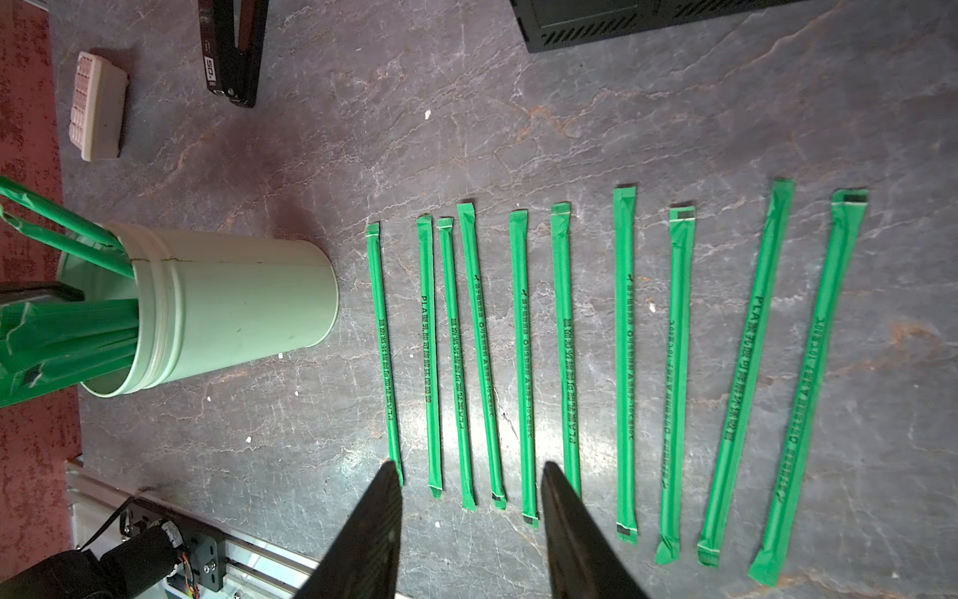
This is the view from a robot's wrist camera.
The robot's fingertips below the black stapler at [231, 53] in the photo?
Yes.

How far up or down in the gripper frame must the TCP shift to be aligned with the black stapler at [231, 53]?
Move 13.9 centimetres up.

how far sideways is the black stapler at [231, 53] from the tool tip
24.8 centimetres left, roughly.

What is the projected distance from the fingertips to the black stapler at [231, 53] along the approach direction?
34.0 centimetres.

